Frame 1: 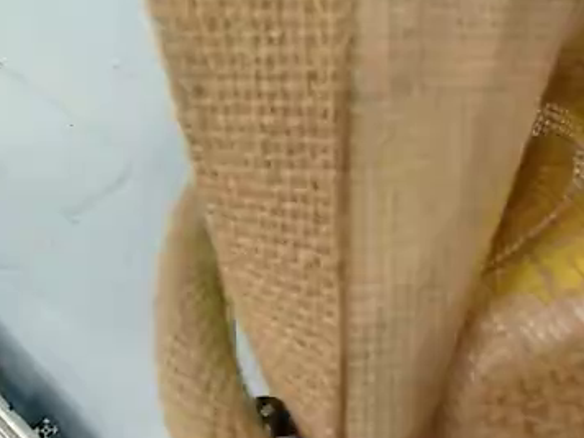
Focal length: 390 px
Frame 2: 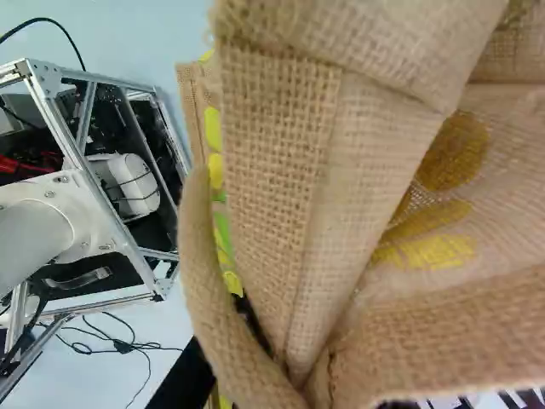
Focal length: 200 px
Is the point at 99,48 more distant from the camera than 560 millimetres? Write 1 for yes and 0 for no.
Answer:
1
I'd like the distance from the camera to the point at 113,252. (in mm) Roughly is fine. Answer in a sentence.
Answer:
Measured from the camera, the point at 113,252 is 497 millimetres away.
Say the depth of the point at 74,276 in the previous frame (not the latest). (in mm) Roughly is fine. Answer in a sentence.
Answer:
From where the picture was taken, the point at 74,276 in the previous frame (not the latest) is about 449 millimetres away.
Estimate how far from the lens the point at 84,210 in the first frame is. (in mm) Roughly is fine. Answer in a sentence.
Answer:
Looking through the camera, the point at 84,210 in the first frame is about 422 millimetres away.
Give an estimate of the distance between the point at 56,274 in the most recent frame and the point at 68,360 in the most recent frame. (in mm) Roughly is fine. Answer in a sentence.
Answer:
The distance separating the point at 56,274 in the most recent frame and the point at 68,360 in the most recent frame is roughly 1559 millimetres.
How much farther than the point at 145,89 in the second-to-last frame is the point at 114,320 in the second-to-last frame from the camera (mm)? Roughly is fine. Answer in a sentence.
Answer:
The point at 114,320 in the second-to-last frame sits deeper in the scene than the point at 145,89 in the second-to-last frame, by 91 millimetres.
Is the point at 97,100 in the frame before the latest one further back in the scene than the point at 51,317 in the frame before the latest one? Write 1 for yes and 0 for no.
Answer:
0
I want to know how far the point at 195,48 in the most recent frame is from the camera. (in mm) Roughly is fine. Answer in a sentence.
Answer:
The photo places the point at 195,48 in the most recent frame at a depth of 745 millimetres.
